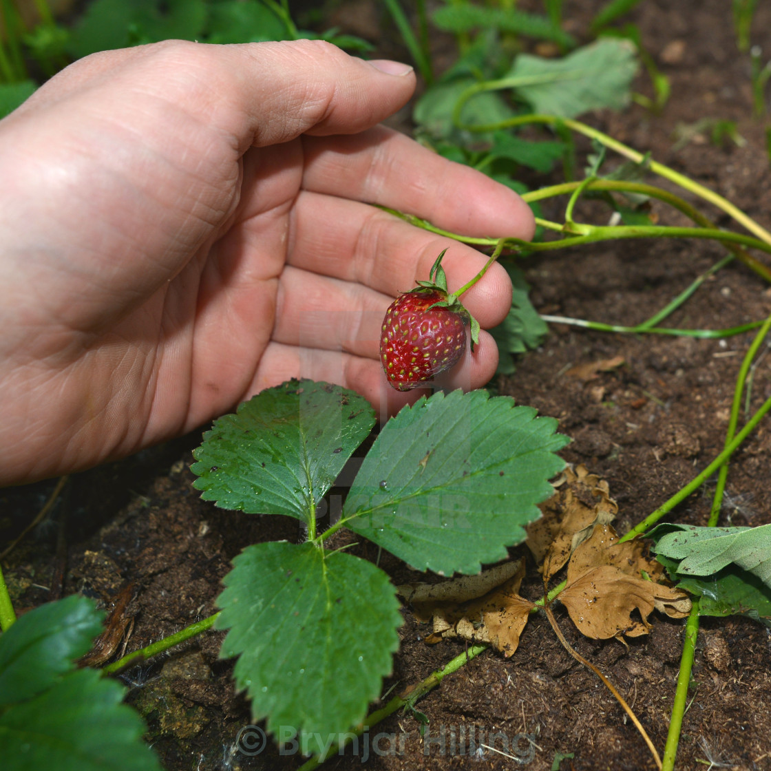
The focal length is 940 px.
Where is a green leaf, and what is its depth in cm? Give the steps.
Location: (454, 480)
Opposite edges: (352, 530), (556, 426)
Size in pixels = √((556 − 352)² + (530 − 426)²) = 229 px
Physical size ≈ 5.9 cm
Depth = focal length × physical size / size in pixels = 940 × 5.9 / 229 = 24.2 cm
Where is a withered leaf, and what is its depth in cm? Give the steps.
Location: (616, 588)
Opposite edges: (568, 564), (685, 615)
Size in pixels = √((685 − 568)² + (615 − 564)²) = 128 px
Physical size ≈ 3.5 cm
Depth = focal length × physical size / size in pixels = 940 × 3.5 / 128 = 25.7 cm
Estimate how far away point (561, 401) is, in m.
0.301
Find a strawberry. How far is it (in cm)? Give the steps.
Location: (425, 333)
Opposite edges: (398, 390), (445, 250)
Size in pixels = √((445 − 398)² + (390 − 250)²) = 148 px
Physical size ≈ 4.1 cm
Depth = focal length × physical size / size in pixels = 940 × 4.1 / 148 = 26.0 cm
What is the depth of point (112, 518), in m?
0.286
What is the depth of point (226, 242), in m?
0.295
